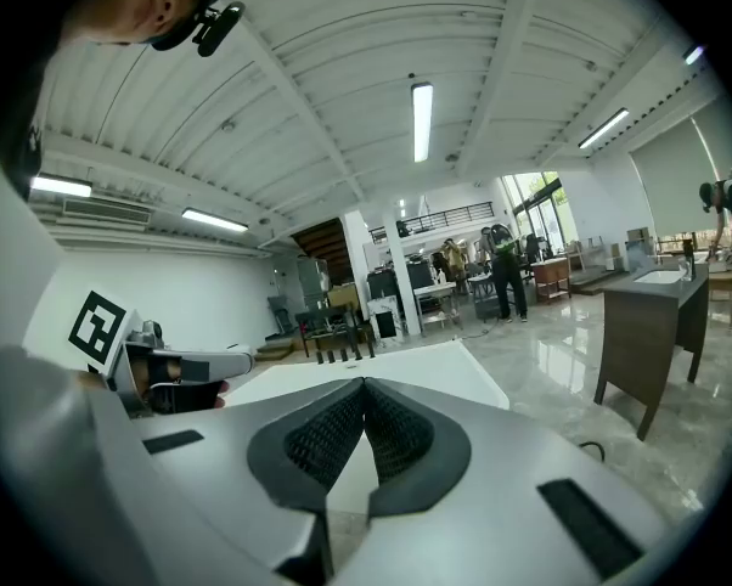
| sensor-to-point at (281, 296) distance | 4.97 meters |
| the point at (320, 257) depth beyond the point at (521, 339) | 2.93 meters |
| viewer distance to the point at (328, 133) | 1.71 meters |
| range to the point at (294, 208) | 3.33 meters |
| the point at (395, 316) range from camera | 2.94 meters |
